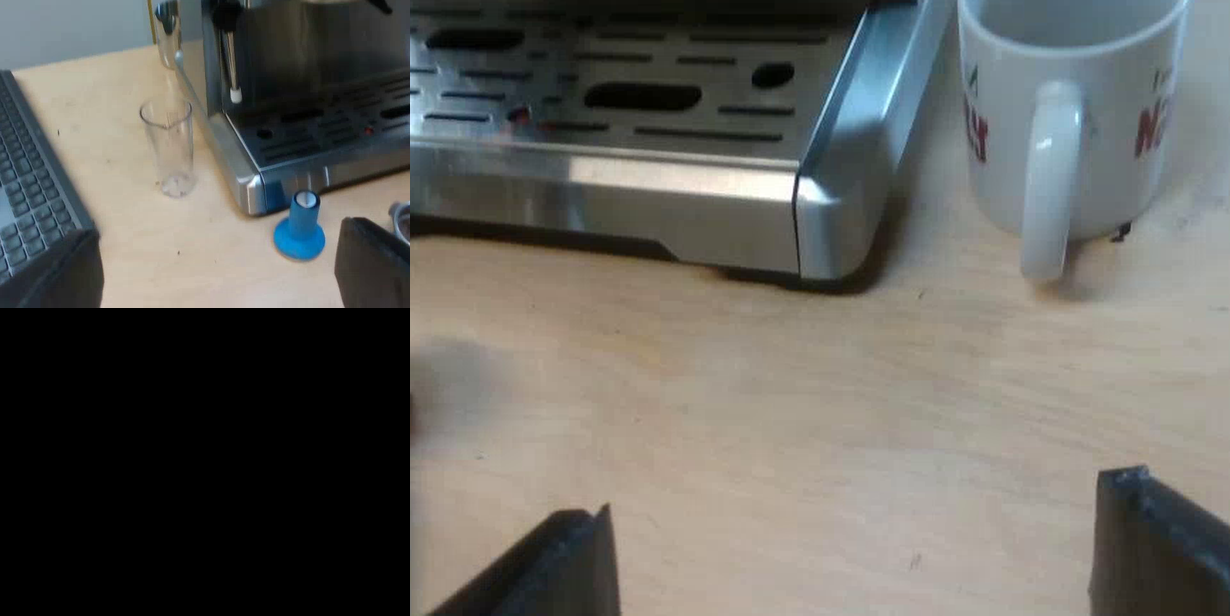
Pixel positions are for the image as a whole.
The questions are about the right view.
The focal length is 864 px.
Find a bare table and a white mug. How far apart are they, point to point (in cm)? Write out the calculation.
Bare table: pixel (792, 455), depth ≈ 32.9 cm
White mug: pixel (1062, 114), depth ≈ 29.3 cm
Offset across the image ≈ 15.0 cm
Depth offset = 32.9 - 29.3 = 3.6 cm
Distance = sqrt(offset across the image^2 + depth offset^2) = sqrt(15.0^2 + 3.6^2) = 15.4 cm
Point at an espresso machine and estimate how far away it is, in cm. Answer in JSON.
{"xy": [650, 185], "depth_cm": 35.3}
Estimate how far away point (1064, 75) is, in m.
0.30
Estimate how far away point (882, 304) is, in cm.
36.4
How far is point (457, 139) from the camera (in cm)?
38.6
